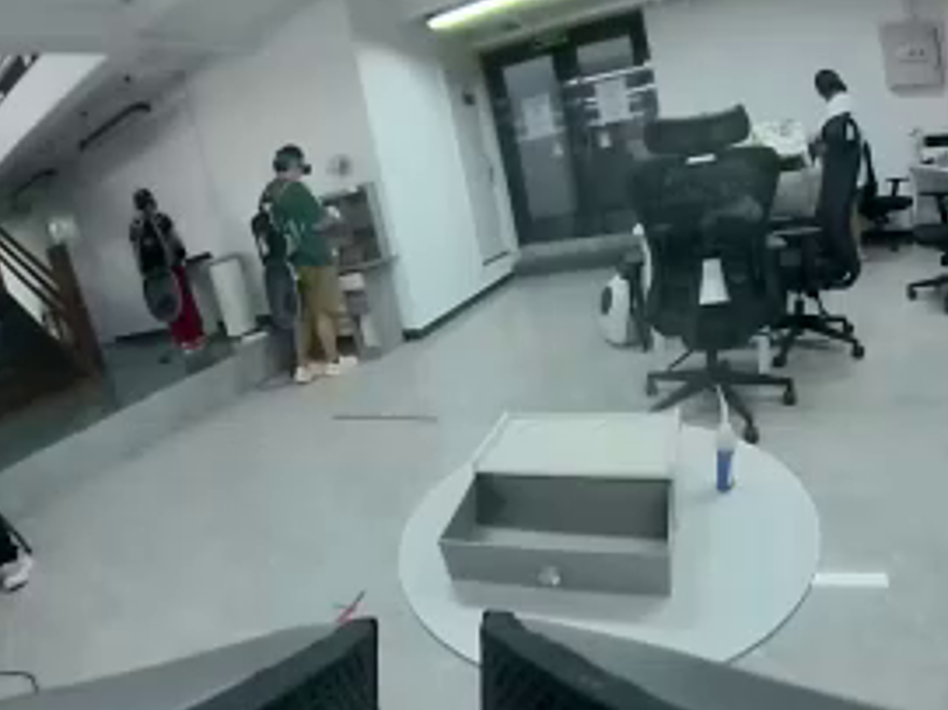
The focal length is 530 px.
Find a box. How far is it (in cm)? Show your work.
Position in the image: (564, 508)
Opposite edges: (465, 496), (674, 505)
Size in the image = √((674 - 465)² + (505 - 496)²) = 209 px
Physical size ≈ 25.0 cm
Depth = focal length × physical size / size in the image = 530 × 25.0 / 209 = 63.4 cm
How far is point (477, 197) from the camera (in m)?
5.18
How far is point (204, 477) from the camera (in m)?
2.52
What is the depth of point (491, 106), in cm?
562.6
